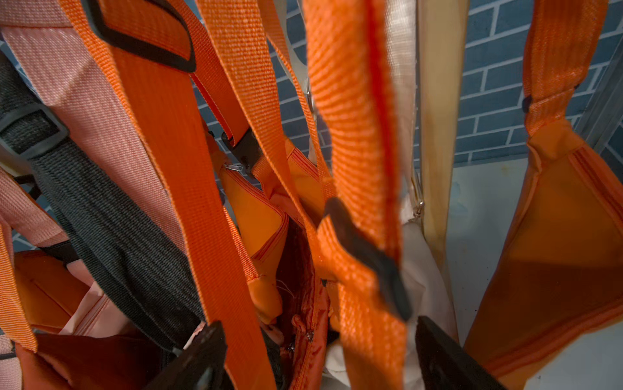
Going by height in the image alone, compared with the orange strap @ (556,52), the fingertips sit lower.
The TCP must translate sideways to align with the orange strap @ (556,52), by 5.7 inches right.
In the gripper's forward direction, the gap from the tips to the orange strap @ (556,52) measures 3.7 inches.
